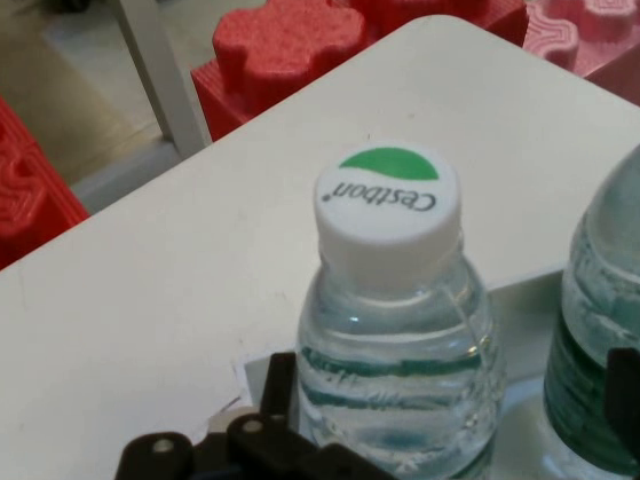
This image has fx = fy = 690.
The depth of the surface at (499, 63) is 47.2 cm.
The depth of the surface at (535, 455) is 29.7 cm.
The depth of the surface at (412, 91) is 46.7 cm.
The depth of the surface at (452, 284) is 16.5 cm.
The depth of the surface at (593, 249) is 19.8 cm.
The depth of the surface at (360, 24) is 60.9 cm.
